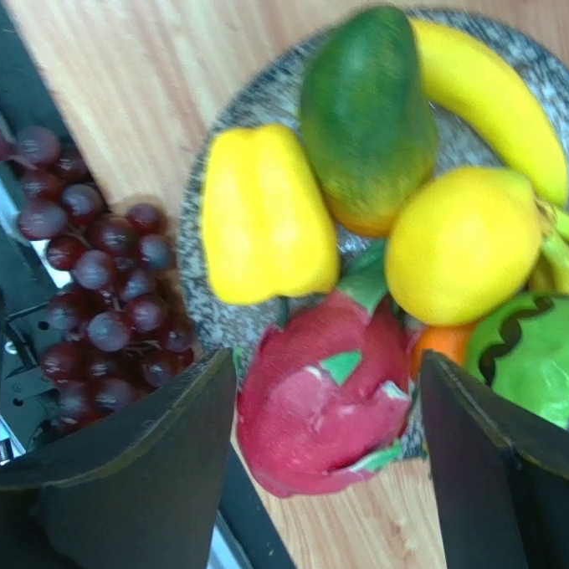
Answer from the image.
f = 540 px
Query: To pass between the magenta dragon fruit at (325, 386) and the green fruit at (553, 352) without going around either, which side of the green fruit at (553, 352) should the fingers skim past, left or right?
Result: left
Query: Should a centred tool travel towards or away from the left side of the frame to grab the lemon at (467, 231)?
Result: away from
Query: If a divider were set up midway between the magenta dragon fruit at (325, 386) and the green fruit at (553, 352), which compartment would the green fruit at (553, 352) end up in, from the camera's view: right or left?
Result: right
